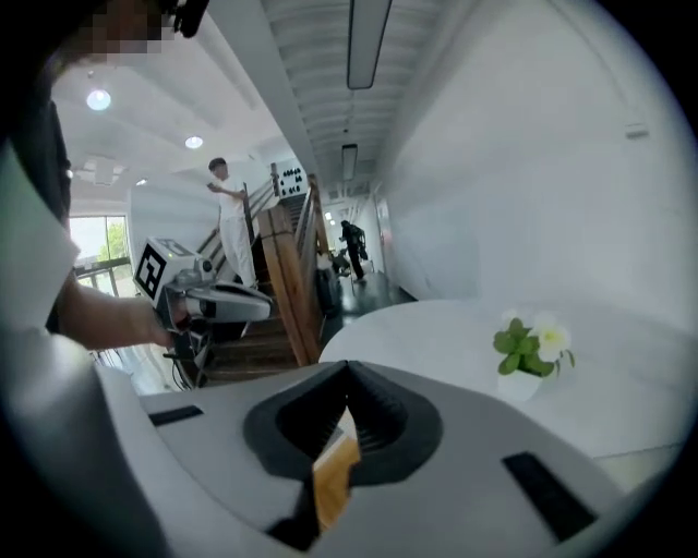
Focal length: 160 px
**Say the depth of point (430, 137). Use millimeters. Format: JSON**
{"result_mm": 1099}

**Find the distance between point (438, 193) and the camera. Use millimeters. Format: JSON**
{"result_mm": 1260}

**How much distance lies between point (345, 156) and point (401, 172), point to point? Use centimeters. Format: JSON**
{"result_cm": 83.1}

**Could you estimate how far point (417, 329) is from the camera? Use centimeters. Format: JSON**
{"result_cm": 45.4}

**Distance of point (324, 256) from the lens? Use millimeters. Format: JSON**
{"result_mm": 2419}

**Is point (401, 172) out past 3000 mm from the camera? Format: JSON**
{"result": false}

